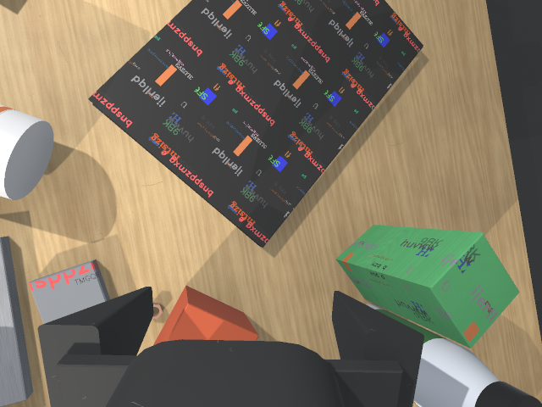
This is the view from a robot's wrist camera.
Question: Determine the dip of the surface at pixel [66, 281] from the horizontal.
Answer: 0°

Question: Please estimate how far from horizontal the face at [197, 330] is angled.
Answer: 0°

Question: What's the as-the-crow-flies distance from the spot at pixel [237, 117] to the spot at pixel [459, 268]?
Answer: 6.6 inches

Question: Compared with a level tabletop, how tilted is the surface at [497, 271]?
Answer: 0°

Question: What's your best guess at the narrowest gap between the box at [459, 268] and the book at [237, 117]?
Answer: 2.2 inches

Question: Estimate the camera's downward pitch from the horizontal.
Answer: 74°

